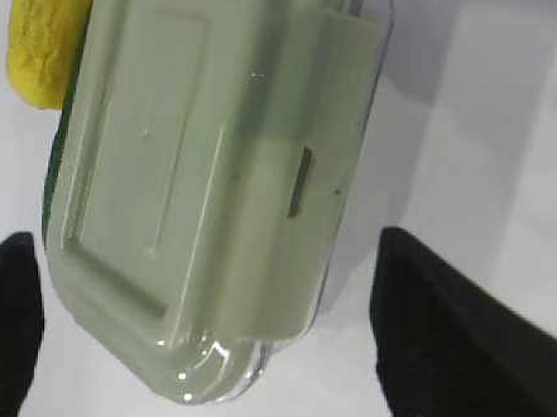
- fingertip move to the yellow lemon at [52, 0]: 6.4 centimetres to the left, then 1.6 centimetres up, then 18.4 centimetres forward.
